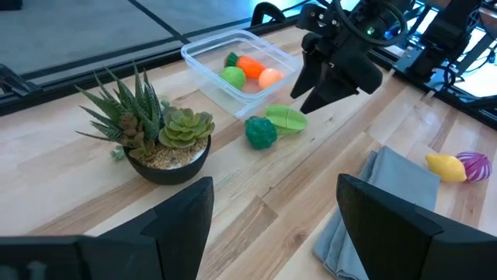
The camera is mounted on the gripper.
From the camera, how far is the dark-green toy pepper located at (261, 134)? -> 0.373 meters
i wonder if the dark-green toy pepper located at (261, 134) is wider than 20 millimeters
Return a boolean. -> true
